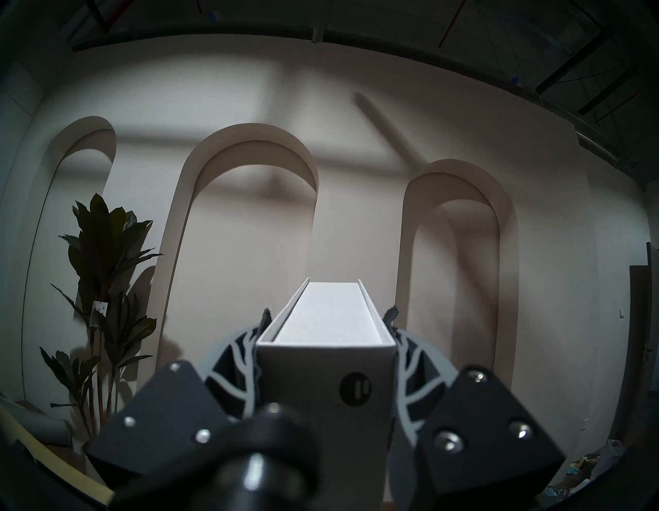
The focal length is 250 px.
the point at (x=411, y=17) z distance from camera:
2.64 meters
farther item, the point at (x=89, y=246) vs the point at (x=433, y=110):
The point at (x=433, y=110)
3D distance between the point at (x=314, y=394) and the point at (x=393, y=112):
1.80 meters
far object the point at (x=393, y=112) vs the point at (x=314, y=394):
The point at (x=393, y=112)
